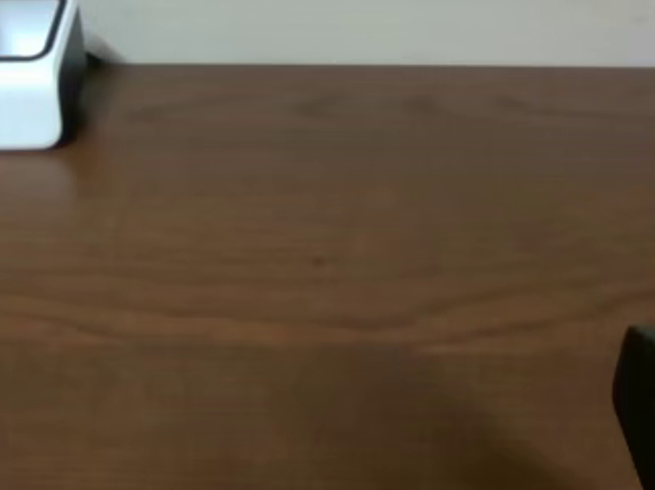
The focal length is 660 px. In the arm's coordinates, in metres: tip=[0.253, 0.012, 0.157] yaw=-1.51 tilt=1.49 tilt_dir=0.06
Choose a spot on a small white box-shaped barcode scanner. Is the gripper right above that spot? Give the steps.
Small white box-shaped barcode scanner: pixel (13, 69)
Spot straight below the gripper: below the picture
Offset right in the picture ≈ -0.181 m
Offset up in the picture ≈ 0.369 m
Picture right, in the arm's axes = (cos(yaw), sin(yaw)) = (cos(-1.51), sin(-1.51)) = (0.061, -0.998)
Picture up, in the arm's axes = (-sin(yaw), cos(yaw)) = (0.998, 0.061)
Move = offset right × picture right + offset up × picture up = -0.181 × (0.061, -0.998) + 0.369 × (0.998, 0.061) = (0.357, 0.203) m
Target = tip + move = (0.253, 0.012) + (0.357, 0.203) = (0.610, 0.215) m
Distance to move = √(0.357² + 0.203²) = 0.411 m
Lined up (within 0.02 m)? 0.411 ≥ 0.02, so no
